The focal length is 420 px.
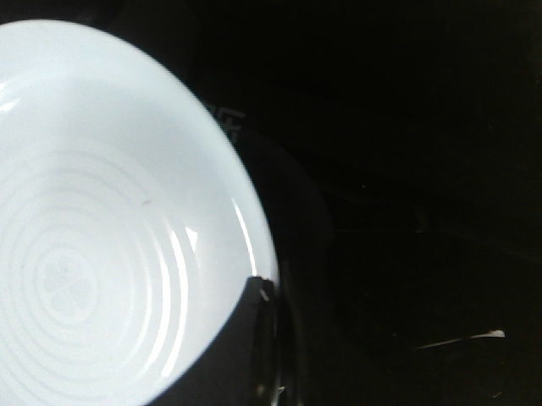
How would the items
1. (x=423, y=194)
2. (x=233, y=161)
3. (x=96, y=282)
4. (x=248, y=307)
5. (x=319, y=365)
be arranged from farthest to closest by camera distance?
(x=423, y=194) → (x=96, y=282) → (x=233, y=161) → (x=248, y=307) → (x=319, y=365)

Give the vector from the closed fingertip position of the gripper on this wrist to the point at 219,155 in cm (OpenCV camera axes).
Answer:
(-1.8, -4.4, 1.1)

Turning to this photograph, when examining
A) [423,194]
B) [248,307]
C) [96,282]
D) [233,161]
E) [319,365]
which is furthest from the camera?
[423,194]

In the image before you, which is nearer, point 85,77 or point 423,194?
point 85,77

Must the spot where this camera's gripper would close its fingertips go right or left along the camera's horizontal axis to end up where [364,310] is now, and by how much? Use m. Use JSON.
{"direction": "right", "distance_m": 0.036}

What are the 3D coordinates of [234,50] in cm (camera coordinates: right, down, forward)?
(-1.6, -6.5, 19.0)

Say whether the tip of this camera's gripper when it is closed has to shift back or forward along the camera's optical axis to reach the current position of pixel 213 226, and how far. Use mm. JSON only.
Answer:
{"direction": "forward", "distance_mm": 19}

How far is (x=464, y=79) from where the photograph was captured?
168 mm

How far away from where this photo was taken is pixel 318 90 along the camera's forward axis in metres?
0.18

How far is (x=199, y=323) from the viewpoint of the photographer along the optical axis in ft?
0.46

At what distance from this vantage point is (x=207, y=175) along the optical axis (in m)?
0.13

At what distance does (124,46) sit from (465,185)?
13.4 centimetres

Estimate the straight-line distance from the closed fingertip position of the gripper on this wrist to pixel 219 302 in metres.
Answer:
0.03

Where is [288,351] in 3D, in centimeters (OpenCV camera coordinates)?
(0.4, 3.2, 8.5)

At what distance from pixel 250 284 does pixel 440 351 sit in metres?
0.10

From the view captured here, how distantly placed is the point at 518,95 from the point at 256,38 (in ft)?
0.36

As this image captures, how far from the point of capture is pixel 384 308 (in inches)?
6.65

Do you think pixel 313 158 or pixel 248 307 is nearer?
pixel 248 307

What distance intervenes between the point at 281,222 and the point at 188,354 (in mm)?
68

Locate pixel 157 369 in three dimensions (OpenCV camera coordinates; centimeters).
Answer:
(-3.8, 6.1, 14.5)

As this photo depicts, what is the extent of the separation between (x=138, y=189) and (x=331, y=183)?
79 mm

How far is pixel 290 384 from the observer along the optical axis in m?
0.07

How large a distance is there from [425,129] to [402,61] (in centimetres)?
3.0

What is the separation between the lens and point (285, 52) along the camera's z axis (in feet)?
0.61

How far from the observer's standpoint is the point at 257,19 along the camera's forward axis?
0.19m

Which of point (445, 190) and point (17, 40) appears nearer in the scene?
point (17, 40)

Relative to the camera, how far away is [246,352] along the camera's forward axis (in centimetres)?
7.7
